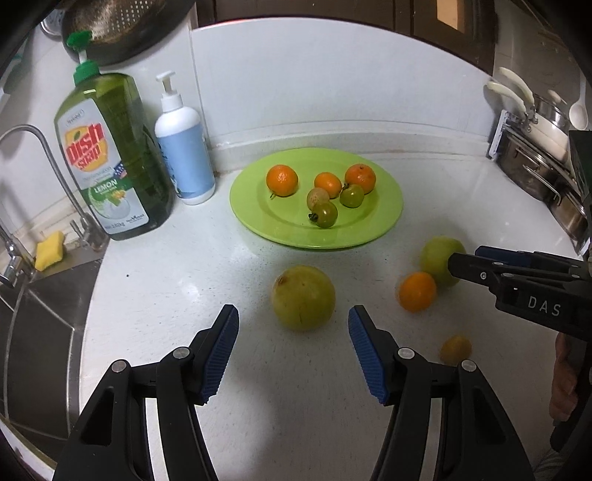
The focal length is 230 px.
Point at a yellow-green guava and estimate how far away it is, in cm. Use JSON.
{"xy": [303, 298], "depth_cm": 15.1}
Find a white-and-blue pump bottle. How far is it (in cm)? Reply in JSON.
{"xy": [183, 148], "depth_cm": 22.9}
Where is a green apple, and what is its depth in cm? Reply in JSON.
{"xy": [437, 255], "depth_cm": 17.5}
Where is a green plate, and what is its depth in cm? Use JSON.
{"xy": [385, 222], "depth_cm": 23.4}
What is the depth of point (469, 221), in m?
0.261
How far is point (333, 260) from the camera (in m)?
0.225
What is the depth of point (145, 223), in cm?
25.4
